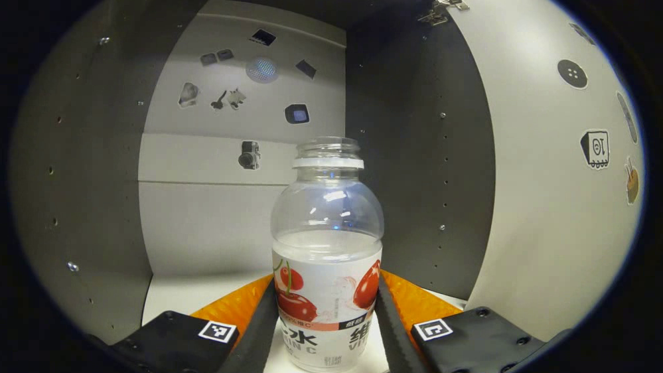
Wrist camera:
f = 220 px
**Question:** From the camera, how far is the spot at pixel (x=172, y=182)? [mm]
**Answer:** It's about 236 millimetres away.

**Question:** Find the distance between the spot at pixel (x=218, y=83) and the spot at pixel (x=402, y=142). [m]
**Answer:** Around 0.312 metres, point to point.

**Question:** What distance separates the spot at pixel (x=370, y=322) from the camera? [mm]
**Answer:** It's roughly 115 millimetres from the lens.

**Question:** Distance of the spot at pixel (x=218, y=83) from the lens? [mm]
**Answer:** Roughly 269 millimetres.

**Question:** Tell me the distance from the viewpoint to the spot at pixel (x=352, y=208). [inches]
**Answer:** Maybe 4.2 inches.

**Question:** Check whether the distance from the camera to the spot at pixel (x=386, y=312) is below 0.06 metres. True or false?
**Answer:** false

